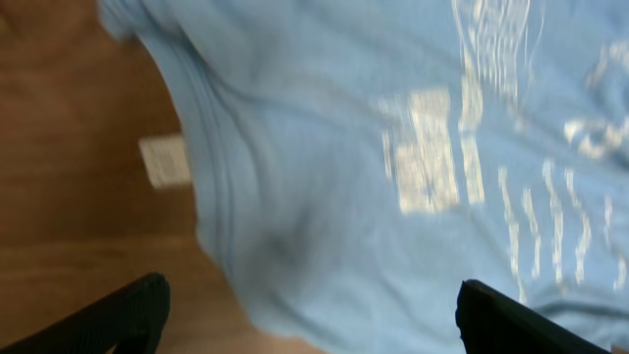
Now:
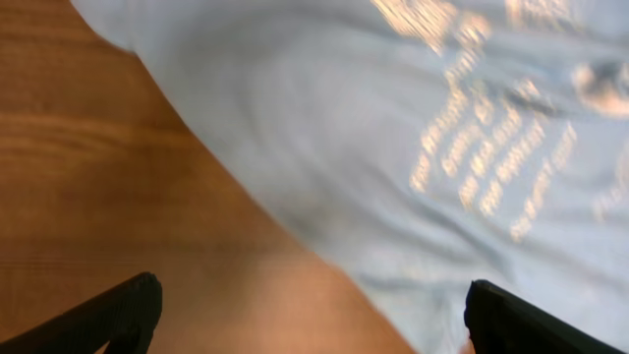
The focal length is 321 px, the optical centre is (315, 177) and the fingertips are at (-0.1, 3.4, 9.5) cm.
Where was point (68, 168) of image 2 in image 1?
[80, 286]
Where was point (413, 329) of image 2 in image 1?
out of view
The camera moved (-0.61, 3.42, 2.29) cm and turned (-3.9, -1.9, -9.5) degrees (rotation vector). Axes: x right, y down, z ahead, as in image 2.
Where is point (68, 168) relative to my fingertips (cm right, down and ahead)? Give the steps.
In image 1: (80, 286)
Lens distortion: small
With the camera's turn undone = (80, 286) rotated by (3.9, 1.9, 9.5) degrees = (87, 223)
Shift in y = 223 - 168 = 55 px
Pixels from centre = 223 - 177 = 46 px
Depth = (focal length × move down - pixels from centre × move ahead) / shift = (321 × 3.42 - 46 × 2.29) / 55 = (1097.82 - 105.34) / 55 = 992.48 / 55 = 18.0 cm
Right of the camera ≈ -14.0 cm
Down from the camera ≈ -0.5 cm
From the fingertips = (right, down, depth) - fingertips = (-14.0, -0.5, 18.0) - (-0.1, 3.4, 9.5) = (-13.9, -3.9, 8.5) cm
Would closing now pinch that exact spot? no
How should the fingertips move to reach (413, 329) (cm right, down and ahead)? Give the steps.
In image 1: out of view, so can't triangulate
Depth ≈ 24.3 cm
Right of the camera = (x - centre x) × depth / focal length = (413 - 315) × 24.3 / 321 = 7.4 cm
Down from the camera = (y - centre y) × depth / focal length = (329 - 177) × 24.3 / 321 = 11.5 cm
From the fingertips = (right, down, depth) - fingertips = (7.4, 11.5, 24.3) - (-0.1, 3.4, 9.5) = (7.5, 8.1, 14.8) cm
Would closing now pinch that exact spot? no
